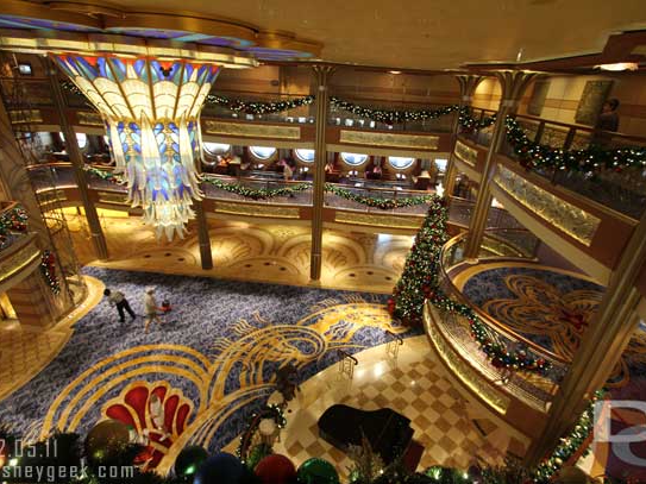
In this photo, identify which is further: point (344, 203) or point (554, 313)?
point (344, 203)

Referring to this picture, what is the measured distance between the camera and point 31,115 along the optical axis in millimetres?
10104

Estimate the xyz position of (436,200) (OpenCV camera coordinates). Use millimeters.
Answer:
(3325, -1218, 9371)

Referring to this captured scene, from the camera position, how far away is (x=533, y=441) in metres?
5.16

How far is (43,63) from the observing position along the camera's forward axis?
10640mm

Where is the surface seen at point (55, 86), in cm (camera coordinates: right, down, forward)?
(-871, -508, 1099)

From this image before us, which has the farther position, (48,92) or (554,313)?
(48,92)

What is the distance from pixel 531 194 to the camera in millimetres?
5828

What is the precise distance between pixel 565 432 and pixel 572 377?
36.5 inches

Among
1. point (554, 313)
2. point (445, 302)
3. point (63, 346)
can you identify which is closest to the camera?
point (445, 302)

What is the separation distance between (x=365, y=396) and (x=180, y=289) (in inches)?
302

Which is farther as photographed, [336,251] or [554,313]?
[336,251]

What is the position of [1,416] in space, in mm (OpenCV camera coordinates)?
(-7144, 3902, 7563)

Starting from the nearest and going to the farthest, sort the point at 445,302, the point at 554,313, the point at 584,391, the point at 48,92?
the point at 584,391 → the point at 445,302 → the point at 554,313 → the point at 48,92

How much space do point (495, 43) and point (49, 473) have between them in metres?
4.79

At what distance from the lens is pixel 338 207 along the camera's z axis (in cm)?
1220

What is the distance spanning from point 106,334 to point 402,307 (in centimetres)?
906

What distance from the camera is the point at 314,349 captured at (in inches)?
381

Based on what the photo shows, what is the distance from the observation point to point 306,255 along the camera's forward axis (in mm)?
14593

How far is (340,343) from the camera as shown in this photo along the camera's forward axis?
390 inches

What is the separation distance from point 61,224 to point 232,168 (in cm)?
656

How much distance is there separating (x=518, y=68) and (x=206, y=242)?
37.0 ft

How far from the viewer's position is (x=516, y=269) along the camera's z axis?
9160mm
